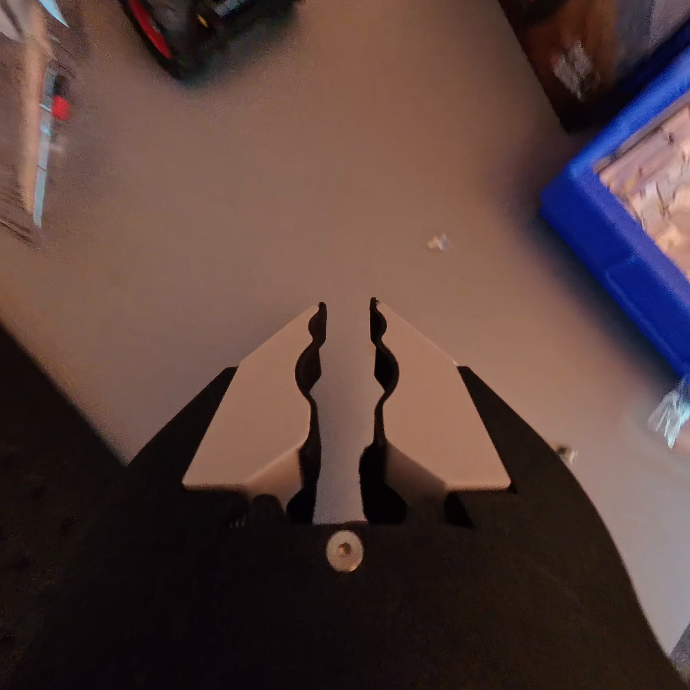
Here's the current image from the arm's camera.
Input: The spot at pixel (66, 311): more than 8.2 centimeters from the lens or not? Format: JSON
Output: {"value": true}
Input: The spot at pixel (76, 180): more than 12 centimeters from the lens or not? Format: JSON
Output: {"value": true}
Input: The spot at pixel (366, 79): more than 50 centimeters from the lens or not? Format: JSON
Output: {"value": false}
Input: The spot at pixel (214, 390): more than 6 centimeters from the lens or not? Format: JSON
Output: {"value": true}
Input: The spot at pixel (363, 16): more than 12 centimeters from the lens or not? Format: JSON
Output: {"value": true}
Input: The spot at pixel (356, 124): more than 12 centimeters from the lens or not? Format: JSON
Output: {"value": true}
